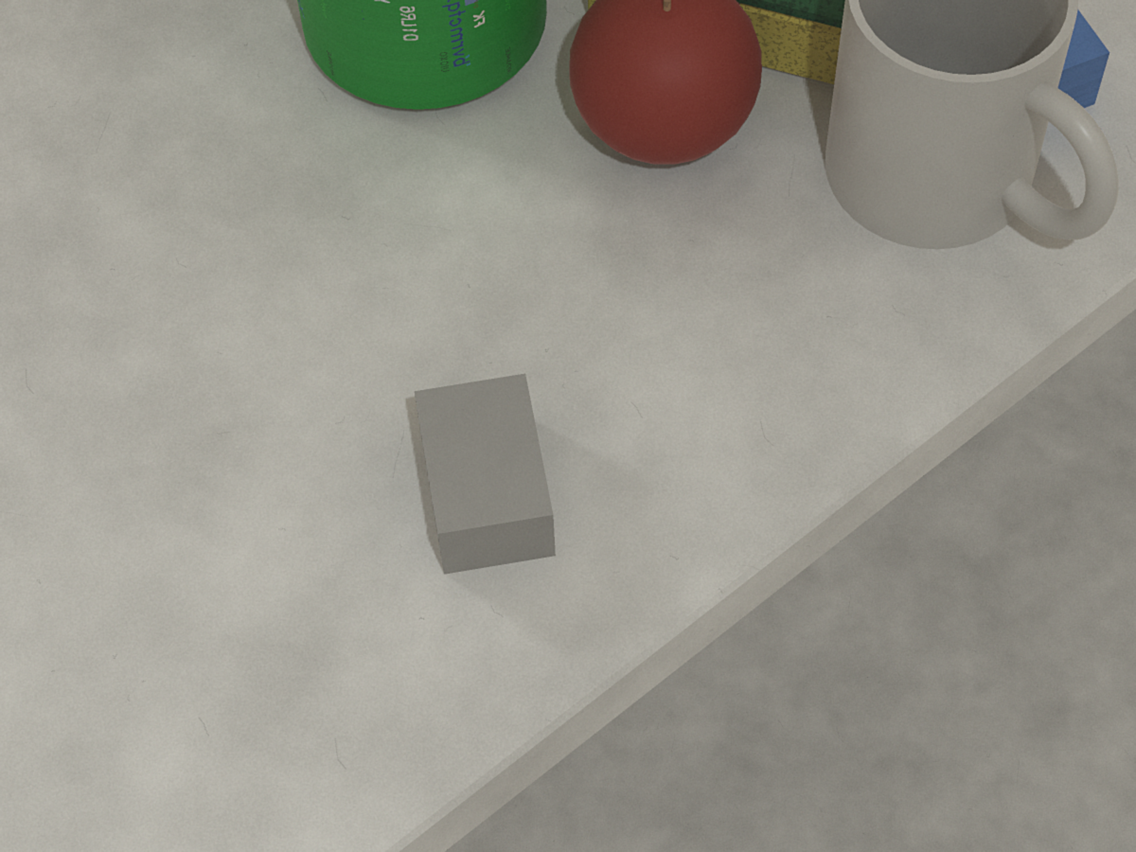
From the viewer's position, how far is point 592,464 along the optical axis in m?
0.701

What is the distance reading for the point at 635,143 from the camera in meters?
0.730

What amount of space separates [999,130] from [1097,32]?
0.121 metres

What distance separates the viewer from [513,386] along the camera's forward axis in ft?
2.248

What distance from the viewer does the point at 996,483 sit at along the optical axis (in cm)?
161.1

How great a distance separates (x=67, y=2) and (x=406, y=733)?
314mm

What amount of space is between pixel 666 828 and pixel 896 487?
80.5 centimetres

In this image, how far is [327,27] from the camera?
748 millimetres

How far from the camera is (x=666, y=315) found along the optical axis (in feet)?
2.392

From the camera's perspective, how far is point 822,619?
155.9 centimetres

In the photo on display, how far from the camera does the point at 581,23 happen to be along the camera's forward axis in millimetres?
737

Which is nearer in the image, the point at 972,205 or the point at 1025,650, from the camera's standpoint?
the point at 972,205

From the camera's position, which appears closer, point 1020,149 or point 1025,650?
point 1020,149

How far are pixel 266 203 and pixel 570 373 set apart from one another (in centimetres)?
12.5

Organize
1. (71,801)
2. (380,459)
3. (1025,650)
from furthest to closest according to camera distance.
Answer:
1. (1025,650)
2. (380,459)
3. (71,801)

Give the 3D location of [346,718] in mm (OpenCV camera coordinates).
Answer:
(-66, 87, 659)

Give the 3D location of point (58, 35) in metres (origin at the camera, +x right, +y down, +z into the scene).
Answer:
(-0.183, -0.140, 0.795)

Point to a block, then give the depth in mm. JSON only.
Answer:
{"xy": [486, 473], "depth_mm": 670}
